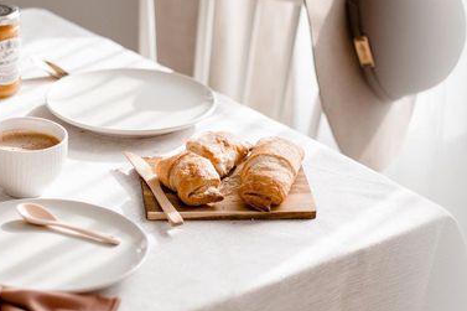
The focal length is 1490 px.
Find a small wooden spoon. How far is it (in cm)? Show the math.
Position in the image: (53, 222)
Opposite edges: (16, 207), (119, 243)
Span in pixels = √((119 − 16)² + (243 − 207)²) = 109 px
Actual span ≈ 11.4 cm
Distance from the camera = focal length × actual span / span in pixels = 1490 × 11.4 / 109 = 155.8 cm
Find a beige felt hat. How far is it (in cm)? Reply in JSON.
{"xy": [372, 19], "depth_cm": 204.1}
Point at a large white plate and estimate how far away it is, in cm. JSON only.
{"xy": [43, 248], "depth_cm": 151.6}
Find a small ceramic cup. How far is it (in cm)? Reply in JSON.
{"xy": [19, 160], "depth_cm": 158.2}
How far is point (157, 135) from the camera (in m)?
1.791
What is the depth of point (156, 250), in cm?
153.4
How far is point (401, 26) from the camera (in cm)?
204.7
